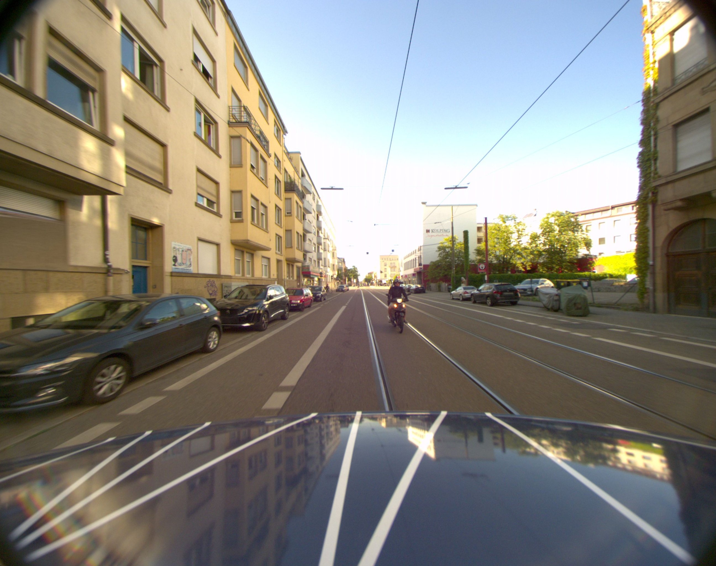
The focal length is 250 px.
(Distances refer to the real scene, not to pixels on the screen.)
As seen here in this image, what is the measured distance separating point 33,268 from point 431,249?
166ft

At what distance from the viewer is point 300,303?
49.3 ft

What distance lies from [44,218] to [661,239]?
20.7 meters

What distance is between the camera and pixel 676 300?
10258 millimetres

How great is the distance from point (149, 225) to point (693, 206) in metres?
19.8

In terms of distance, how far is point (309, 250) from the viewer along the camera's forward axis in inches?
1311

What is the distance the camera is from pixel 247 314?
8.26 m

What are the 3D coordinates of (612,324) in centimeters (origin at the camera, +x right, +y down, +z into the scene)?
(955, 145, 948)

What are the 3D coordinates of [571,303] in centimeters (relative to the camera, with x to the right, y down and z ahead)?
(920, 78, 1089)

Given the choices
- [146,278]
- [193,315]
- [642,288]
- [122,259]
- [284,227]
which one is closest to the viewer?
[193,315]

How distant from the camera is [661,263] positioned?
10562 millimetres

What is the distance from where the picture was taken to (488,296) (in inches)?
665

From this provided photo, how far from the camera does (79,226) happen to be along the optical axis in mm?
6674

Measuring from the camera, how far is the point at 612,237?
161 ft

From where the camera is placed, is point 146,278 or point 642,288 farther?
point 642,288

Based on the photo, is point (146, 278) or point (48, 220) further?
point (146, 278)

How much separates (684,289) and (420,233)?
1747 inches

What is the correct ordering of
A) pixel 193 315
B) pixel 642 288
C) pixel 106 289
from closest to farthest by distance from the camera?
1. pixel 193 315
2. pixel 106 289
3. pixel 642 288

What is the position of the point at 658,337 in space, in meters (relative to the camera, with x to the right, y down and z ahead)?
(8.83, 1.53, 7.43)

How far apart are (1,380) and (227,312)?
528 cm

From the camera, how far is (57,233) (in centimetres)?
625

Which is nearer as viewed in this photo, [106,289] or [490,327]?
[106,289]

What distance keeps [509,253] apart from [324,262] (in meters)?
34.4
